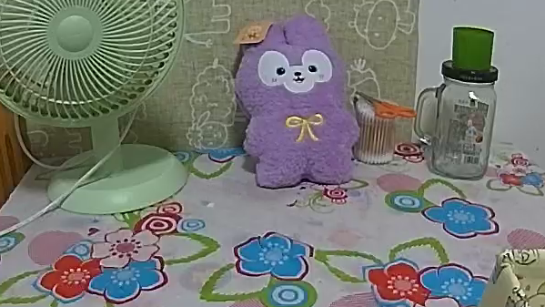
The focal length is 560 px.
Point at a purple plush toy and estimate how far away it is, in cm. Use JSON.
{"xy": [301, 132], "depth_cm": 64.8}
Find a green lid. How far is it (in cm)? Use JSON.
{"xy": [469, 42], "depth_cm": 62.5}
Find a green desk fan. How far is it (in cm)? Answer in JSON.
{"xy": [74, 21], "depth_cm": 47.6}
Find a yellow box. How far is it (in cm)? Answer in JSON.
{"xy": [544, 297], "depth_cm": 34.7}
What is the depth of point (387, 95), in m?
0.78
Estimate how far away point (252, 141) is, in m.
0.67
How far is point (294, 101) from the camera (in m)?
0.65
